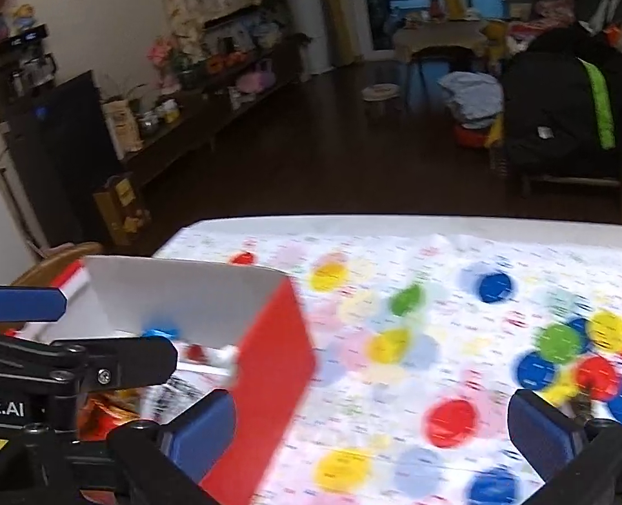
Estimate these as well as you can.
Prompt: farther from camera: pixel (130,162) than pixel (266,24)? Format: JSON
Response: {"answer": false}

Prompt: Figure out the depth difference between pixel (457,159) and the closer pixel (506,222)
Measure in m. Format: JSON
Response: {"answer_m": 1.80}

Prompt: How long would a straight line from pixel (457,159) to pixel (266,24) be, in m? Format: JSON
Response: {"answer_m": 2.57}

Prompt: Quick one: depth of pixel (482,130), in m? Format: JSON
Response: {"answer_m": 2.35}

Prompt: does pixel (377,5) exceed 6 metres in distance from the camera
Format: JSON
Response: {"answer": false}

